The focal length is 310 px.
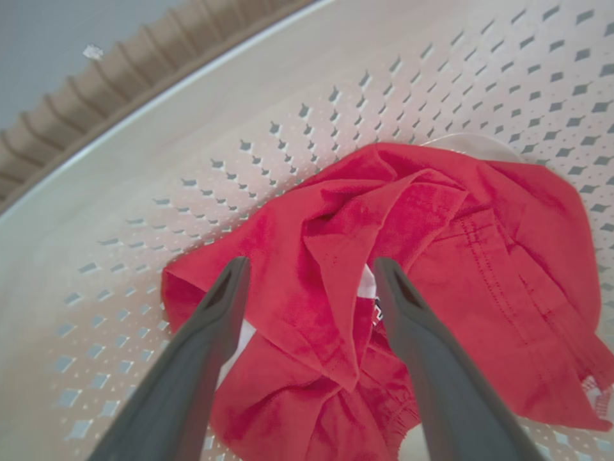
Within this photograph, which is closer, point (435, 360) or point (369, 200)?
point (435, 360)

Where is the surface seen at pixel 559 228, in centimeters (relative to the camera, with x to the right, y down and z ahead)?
(12.7, -0.1, 15.0)

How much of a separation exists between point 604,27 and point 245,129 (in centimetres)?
12.4

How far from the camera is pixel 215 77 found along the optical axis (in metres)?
0.078

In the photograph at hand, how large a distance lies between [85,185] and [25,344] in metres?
0.070

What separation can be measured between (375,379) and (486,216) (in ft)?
0.355

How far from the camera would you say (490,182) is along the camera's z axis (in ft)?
0.521

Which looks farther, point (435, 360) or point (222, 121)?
point (222, 121)

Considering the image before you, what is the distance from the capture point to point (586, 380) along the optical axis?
0.155m

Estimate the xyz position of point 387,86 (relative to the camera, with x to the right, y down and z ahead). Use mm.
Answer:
(31, -56, 120)

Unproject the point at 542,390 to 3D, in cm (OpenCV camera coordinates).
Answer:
(12.3, 8.4, 15.8)

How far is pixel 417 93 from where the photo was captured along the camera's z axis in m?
0.132

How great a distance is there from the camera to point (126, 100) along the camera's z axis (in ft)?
0.235

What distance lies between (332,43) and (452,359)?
0.086m

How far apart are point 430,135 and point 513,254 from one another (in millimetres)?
79

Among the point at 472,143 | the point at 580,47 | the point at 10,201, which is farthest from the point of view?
the point at 472,143

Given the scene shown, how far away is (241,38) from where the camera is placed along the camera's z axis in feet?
0.235

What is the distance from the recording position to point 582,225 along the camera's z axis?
0.146 m

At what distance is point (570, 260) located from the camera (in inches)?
5.95

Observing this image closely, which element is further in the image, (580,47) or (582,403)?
(582,403)

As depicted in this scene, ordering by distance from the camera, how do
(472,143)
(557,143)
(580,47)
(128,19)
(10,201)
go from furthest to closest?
(128,19)
(472,143)
(557,143)
(580,47)
(10,201)

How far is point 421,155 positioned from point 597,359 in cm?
14.1

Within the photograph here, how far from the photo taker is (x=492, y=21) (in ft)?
0.324
